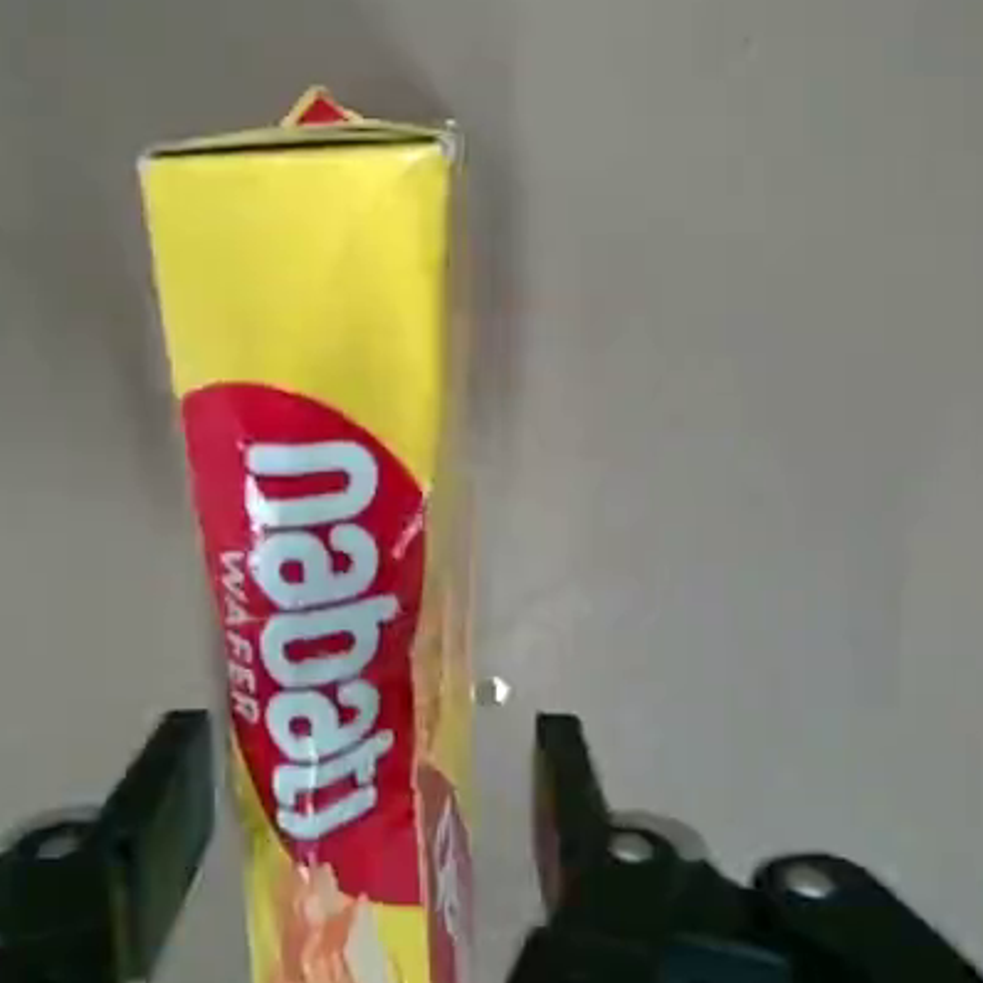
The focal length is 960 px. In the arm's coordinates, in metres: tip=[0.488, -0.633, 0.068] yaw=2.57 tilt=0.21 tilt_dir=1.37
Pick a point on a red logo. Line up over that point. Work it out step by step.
Red logo: at (309, 507)
Where the gripper would land: (376, 756)
Gap right in the image ≈ -0.007 m
Gap up in the image ≈ 0.053 m
Image right, in the arm's axes = (cos(yaw), sin(yaw)) = (cos(2.57), sin(2.57)) = (-0.841, 0.541)
Image up, in the arm's axes = (-sin(yaw), cos(yaw)) = (-0.541, -0.841)
Move = gap right * image right + gap up * image up = -0.007 * (-0.841, 0.541) + 0.053 * (-0.541, -0.841) = (-0.023, -0.048) m
New position = tip + move = (0.488, -0.633) + (-0.023, -0.048) = (0.465, -0.681) m
Length of the move = sqrt((-0.023)^2 + (-0.048)^2) = 0.053 m
Lined up already (within 0.02 m)? 0.053 >= 0.02, so no
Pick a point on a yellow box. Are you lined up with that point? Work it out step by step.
Yellow box: at (300, 235)
Where the gripper would land: (376, 756)
Gap right in the image ≈ -0.006 m
Gap up in the image ≈ 0.085 m
Image right, in the arm's axes = (cos(yaw), sin(yaw)) = (cos(2.57), sin(2.57)) = (-0.841, 0.541)
Image up, in the arm's axes = (-sin(yaw), cos(yaw)) = (-0.541, -0.841)
Move = gap right * image right + gap up * image up = -0.006 * (-0.841, 0.541) + 0.085 * (-0.541, -0.841) = (-0.041, -0.075) m
New position = tip + move = (0.488, -0.633) + (-0.041, -0.075) = (0.447, -0.708) m
Length of the move = sqrt((-0.041)^2 + (-0.075)^2) = 0.085 m
Lined up (within 0.02 m)? 0.085 >= 0.02, so no
